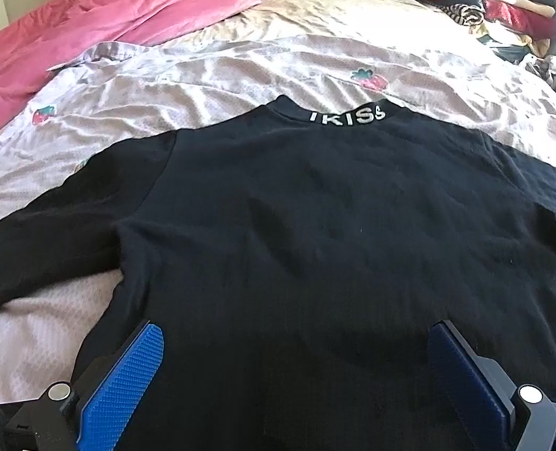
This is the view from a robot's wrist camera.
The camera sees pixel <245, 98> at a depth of 39.7 centimetres.
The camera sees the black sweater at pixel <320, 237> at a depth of 24.3 centimetres.
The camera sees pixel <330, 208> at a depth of 26.4 centimetres.
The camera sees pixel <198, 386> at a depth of 16.3 centimetres.
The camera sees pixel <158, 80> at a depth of 44.5 centimetres.
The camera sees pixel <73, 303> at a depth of 20.4 centimetres.
